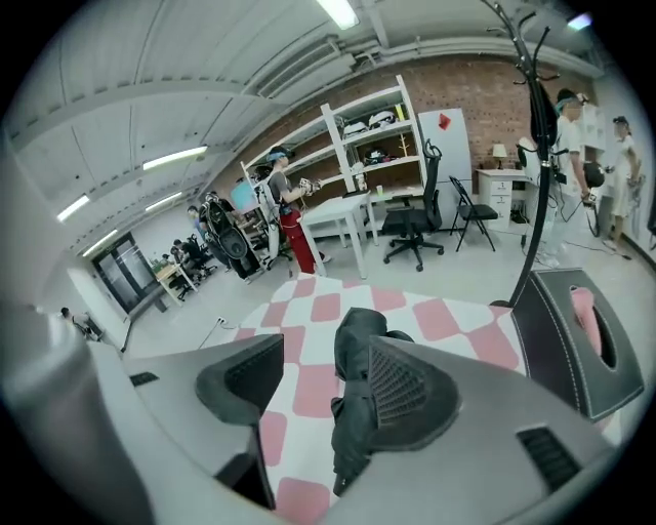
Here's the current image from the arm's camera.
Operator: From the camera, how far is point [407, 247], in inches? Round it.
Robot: Maybe 66 in.
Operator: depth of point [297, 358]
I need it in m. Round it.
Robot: That's 0.26 m.
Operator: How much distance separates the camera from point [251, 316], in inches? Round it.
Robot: 16 in from the camera.
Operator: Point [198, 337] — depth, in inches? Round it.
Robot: The depth is 66 in.
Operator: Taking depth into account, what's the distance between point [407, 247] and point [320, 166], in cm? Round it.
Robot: ~223 cm
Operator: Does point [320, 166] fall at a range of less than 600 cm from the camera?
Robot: yes
